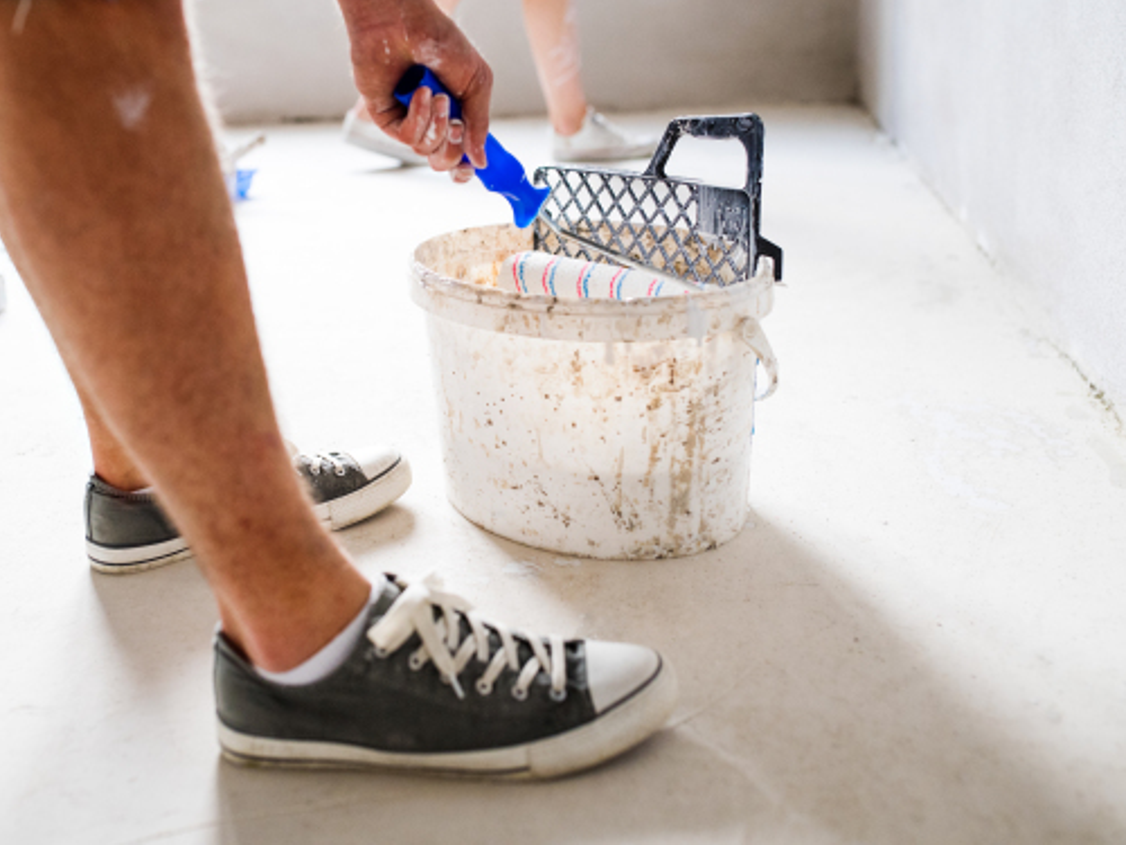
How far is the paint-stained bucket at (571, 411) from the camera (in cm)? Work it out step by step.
Edges: (434, 386), (776, 386)
True size ≈ 30.7 cm
Size in pixels = 776 - 434 = 342 px
Focal length ≈ 950 px
Depth = focal length · true size / size in pixels = 950 · 30.7 / 342 = 85.3 cm
